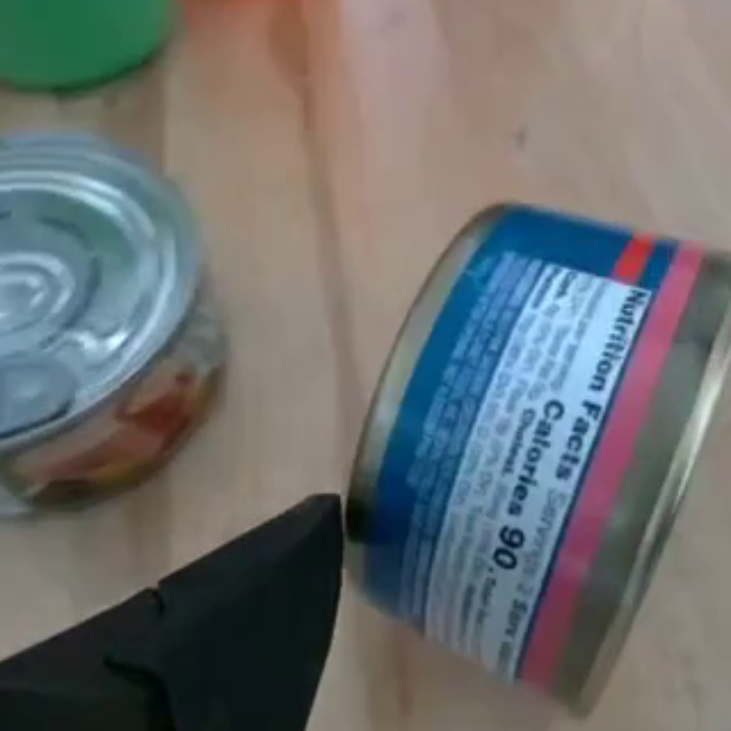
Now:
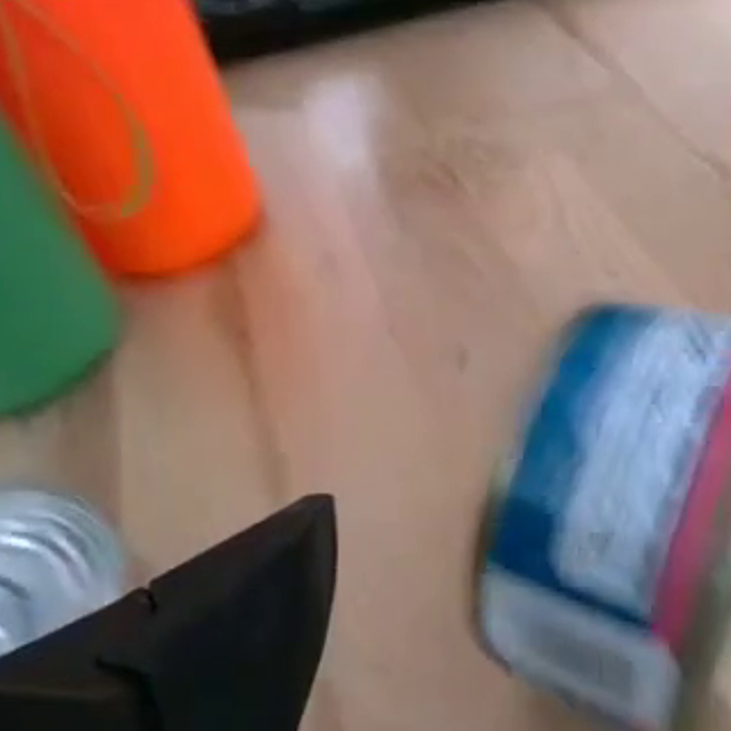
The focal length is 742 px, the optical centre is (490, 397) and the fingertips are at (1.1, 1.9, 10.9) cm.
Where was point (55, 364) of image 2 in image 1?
[108, 48]
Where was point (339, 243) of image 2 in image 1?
[411, 0]
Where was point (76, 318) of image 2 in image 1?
[137, 6]
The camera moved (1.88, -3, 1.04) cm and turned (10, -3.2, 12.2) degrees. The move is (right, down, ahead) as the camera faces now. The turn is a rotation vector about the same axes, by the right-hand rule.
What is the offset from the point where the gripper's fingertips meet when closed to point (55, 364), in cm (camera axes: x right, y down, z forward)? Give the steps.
Same point in image 1: (108, 48)
Lens distortion: small
Without the rotation = (108, 48) rotated by (-10, 3.2, -12.2) degrees = (131, 277)
Disparity in y = 277 − 364 = -87 px
Pixels from centre = 277 − 397 = -120 px
Depth = (focal length × move down − pixels from centre × move ahead) ÷ disparity = (742 × (-3) − (-120) × 1.04) ÷ (-87) = (-2226 − (-124.8)) ÷ (-87) = -2101.2 ÷ (-87) = 24.2 cm
Right of the camera ≈ -14.4 cm
Down from the camera ≈ -1.1 cm
Offset = (right, down, depth) − fingertips = (-14.4, -1.1, 24.2) − (1.1, 1.9, 10.9) = (-15.5, -3.0, 13.3) cm
Between the fingers? no
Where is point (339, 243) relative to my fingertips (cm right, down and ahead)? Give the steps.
Same point in image 1: (411, 0)
Lens distortion: small
Without the rotation = (411, 0) rotated by (-10, 3.2, -12.2) degrees = (394, 174)
Disparity in y = 174 − 243 = -69 px
Pixels from centre = 174 − 397 = -223 px
Depth = (focal length × move down − pixels from centre × move ahead) ÷ disparity = (742 × (-3) − (-223) × 1.04) ÷ (-69) = (-2226 − (-231.92)) ÷ (-69) = -1994.08 ÷ (-69) = 28.9 cm
Right of the camera = (x − centre x) × depth ÷ focal length = (339 − 490) × 28.9 ÷ 742 = -5.9 cm
Down from the camera = (y − centre y) × depth ÷ focal length = (243 − 397) × 28.9 ÷ 742 = -6.0 cm
Offset = (right, down, depth) − fingertips = (-5.9, -6.0, 28.9) − (1.1, 1.9, 10.9) = (-7.0, -7.9, 18.0) cm
Between the fingers? no
